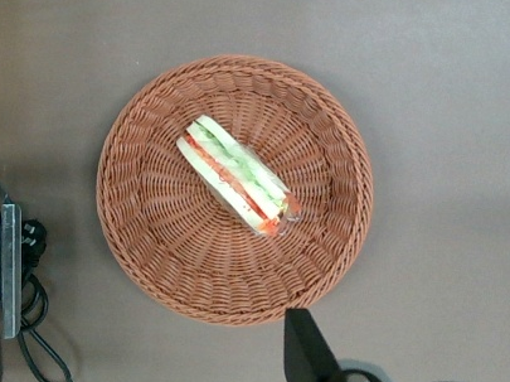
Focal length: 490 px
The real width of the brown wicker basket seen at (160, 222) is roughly 28.9 cm.
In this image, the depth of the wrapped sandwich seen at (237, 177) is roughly 46.5 cm.
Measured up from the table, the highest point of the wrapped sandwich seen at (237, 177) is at 12.4 cm.
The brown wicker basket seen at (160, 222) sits 57.0 cm from the camera.
